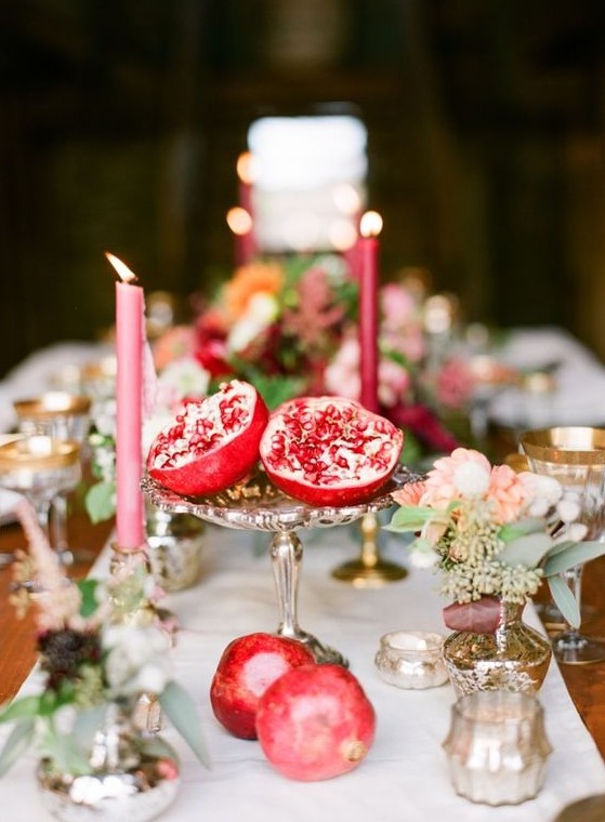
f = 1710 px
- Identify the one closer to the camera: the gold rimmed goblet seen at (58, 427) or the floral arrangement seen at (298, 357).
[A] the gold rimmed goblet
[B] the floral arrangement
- [A]
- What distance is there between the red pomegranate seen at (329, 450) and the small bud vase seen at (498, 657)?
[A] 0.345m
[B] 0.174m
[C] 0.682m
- [B]
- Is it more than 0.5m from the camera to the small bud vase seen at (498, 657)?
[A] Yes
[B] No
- [A]
